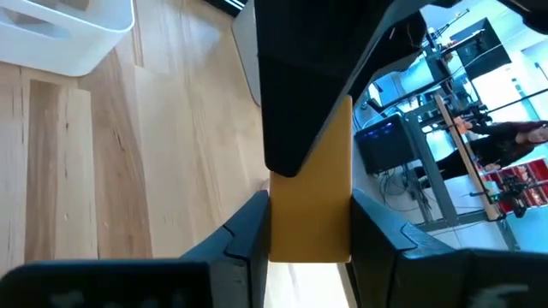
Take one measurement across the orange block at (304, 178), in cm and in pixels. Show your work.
Real size ≈ 2.8 cm
Edges: (270, 178), (351, 179)
Apparent size = √((351 − 270)² + (179 − 178)²) = 81 px
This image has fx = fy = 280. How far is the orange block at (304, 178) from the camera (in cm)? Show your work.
Depth = focal length × real size / apparent size = 280 × 2.8 / 81 = 9.7 cm
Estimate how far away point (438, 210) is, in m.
2.80
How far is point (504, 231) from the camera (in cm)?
296.4
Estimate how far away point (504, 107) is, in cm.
328.5
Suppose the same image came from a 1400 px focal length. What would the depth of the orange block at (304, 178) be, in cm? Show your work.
Depth = focal length × real size / apparent size = 1400 × 2.8 / 81 = 48.4 cm
